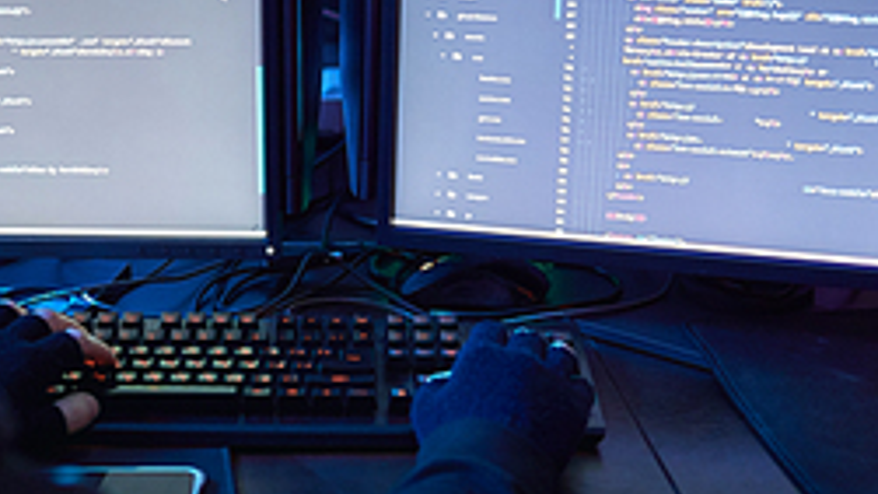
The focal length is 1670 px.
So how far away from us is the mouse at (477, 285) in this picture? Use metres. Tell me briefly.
From the viewpoint of this photo, the mouse at (477, 285) is 1.413 m away.
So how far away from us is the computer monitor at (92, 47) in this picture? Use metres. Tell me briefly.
From the viewpoint of this photo, the computer monitor at (92, 47) is 1.301 m away.
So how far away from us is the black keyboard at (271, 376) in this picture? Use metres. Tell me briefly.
From the viewpoint of this photo, the black keyboard at (271, 376) is 1.191 m away.
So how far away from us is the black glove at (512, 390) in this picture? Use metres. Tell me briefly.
From the viewpoint of this photo, the black glove at (512, 390) is 1.107 m away.
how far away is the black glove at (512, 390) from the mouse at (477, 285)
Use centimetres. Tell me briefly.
The 3D distance between the mouse at (477, 285) and the black glove at (512, 390) comes to 31.3 cm.
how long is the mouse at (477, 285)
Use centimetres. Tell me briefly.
In real life, the mouse at (477, 285) is about 12.1 cm long.
